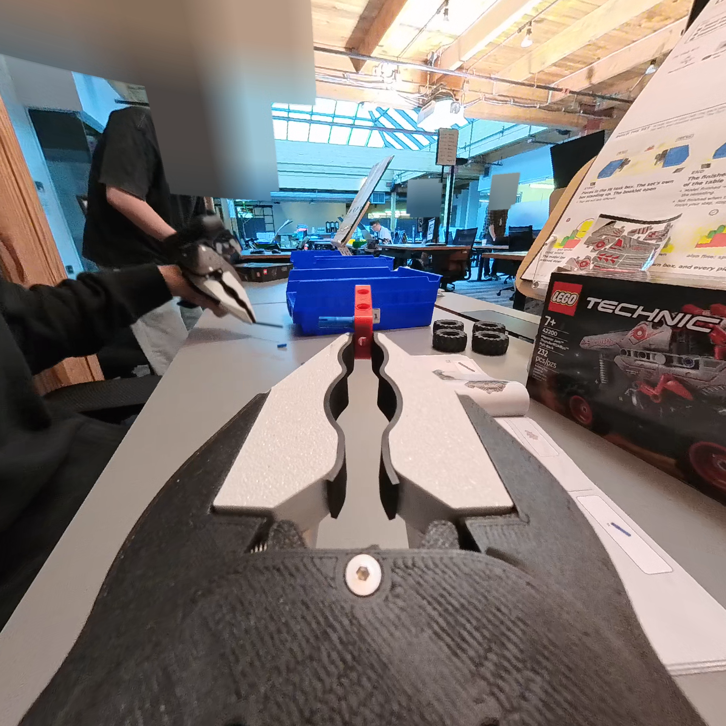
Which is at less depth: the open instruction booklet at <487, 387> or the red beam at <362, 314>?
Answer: red beam
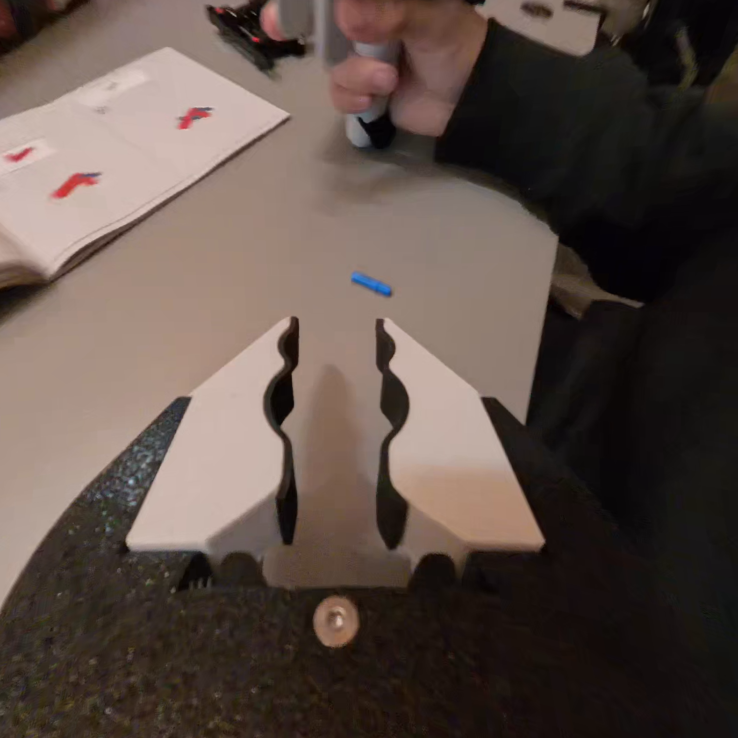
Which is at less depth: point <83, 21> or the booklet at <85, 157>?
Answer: booklet at <85, 157>
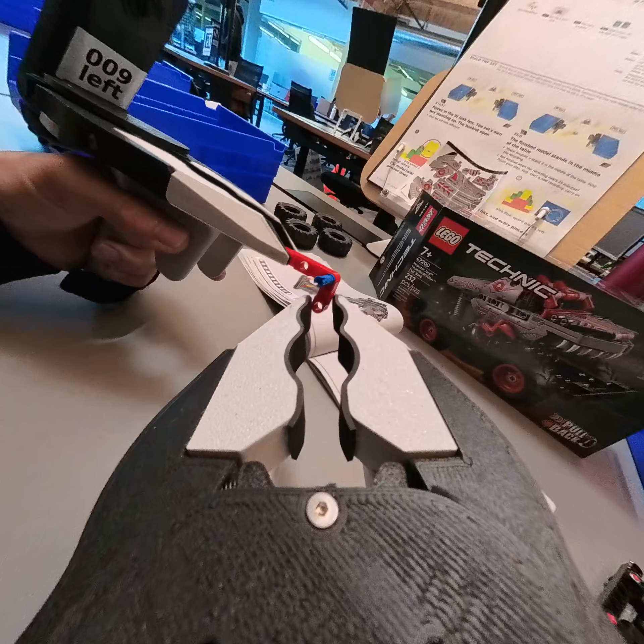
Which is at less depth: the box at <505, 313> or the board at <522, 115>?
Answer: box
